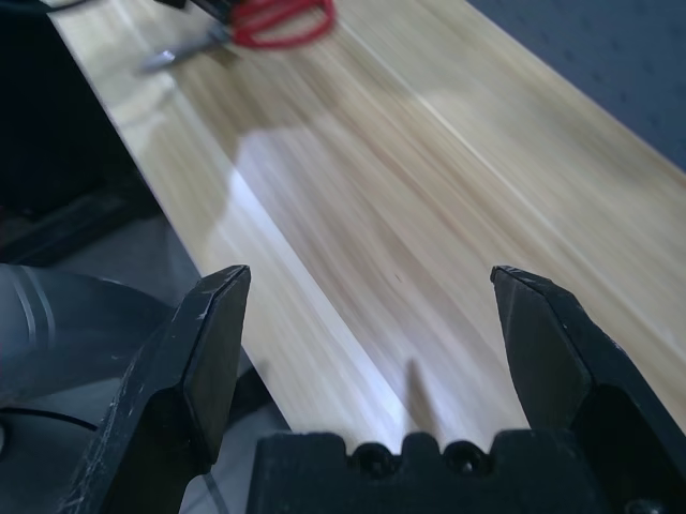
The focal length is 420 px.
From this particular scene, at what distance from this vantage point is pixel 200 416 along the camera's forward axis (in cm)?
8.5

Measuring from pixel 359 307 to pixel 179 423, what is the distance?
6.24 inches

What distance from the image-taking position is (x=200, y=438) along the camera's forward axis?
0.086 metres

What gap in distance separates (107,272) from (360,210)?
803 mm

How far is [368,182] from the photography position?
27.3 centimetres

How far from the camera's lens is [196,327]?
9.3 cm

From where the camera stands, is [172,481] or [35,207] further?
[35,207]

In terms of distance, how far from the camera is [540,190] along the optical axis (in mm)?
265

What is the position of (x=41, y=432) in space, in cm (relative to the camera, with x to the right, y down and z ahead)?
(-57.2, 34.1, 80.5)

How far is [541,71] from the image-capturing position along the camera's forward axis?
309 millimetres

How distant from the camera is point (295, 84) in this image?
31.6 cm

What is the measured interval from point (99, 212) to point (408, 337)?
84.8 centimetres

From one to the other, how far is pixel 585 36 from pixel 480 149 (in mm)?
99

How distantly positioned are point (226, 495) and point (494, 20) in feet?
2.470

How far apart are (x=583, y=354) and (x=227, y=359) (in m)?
0.079

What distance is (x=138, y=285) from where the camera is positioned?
2.861ft

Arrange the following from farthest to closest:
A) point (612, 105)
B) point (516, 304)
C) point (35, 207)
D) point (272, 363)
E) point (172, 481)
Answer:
1. point (35, 207)
2. point (612, 105)
3. point (272, 363)
4. point (516, 304)
5. point (172, 481)

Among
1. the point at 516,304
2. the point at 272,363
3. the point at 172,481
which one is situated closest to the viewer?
the point at 172,481

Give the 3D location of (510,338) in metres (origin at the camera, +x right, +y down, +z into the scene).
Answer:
(0.046, 0.023, 0.113)

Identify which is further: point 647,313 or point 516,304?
point 647,313

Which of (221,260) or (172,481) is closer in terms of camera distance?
(172,481)

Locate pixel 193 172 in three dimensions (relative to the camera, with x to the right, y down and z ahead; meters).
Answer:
(-0.097, -0.054, 0.281)

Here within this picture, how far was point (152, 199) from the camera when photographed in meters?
0.911
